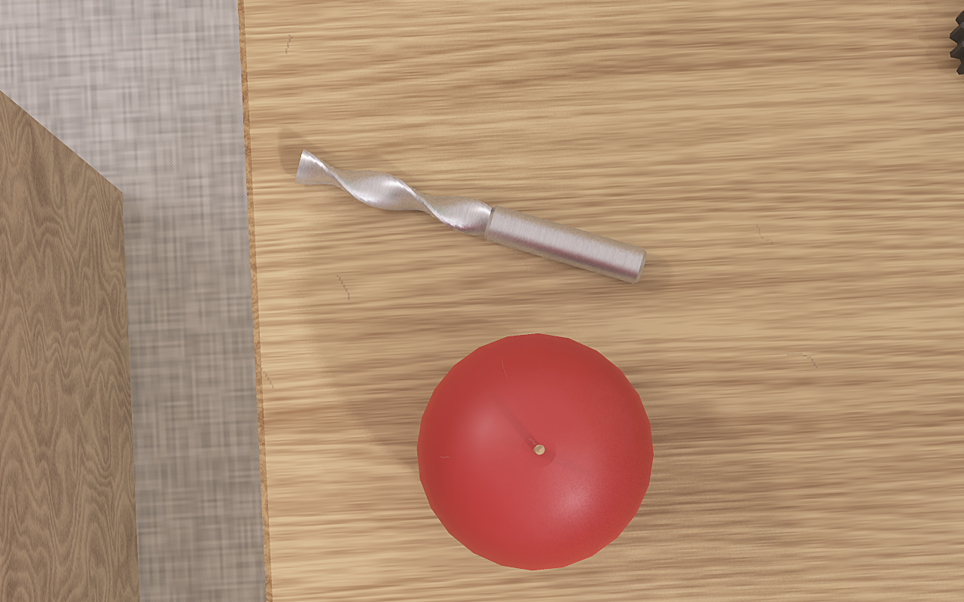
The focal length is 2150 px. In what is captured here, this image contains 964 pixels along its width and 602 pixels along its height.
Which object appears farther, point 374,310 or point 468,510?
point 374,310

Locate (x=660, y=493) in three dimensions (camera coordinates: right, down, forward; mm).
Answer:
(51, 54, 608)

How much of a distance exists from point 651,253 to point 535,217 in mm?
36

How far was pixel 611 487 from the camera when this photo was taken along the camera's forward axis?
556 mm

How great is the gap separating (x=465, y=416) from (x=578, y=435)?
0.030m

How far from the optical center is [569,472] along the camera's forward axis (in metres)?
0.550

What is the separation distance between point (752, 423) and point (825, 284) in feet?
0.147

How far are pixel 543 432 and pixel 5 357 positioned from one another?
0.631 meters

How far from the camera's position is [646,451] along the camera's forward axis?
0.566 m

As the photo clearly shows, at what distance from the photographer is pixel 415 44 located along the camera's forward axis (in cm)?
61.8

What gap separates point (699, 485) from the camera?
0.608 meters

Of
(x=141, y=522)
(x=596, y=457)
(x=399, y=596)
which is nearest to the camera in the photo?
(x=596, y=457)

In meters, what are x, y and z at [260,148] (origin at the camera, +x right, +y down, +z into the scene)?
(-0.063, -0.044, 0.615)

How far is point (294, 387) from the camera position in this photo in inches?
23.98

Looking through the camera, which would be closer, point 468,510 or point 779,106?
point 468,510

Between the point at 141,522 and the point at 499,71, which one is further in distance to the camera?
the point at 141,522

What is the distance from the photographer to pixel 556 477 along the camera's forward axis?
0.550 metres

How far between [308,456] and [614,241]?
0.346ft

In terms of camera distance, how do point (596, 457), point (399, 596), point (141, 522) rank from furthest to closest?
point (141, 522), point (399, 596), point (596, 457)

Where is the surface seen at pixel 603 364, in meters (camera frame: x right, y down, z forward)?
(0.032, 0.017, 0.568)

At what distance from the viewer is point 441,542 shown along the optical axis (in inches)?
23.85

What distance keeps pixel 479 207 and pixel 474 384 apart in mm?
67

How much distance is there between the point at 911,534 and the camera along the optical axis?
1.992 ft
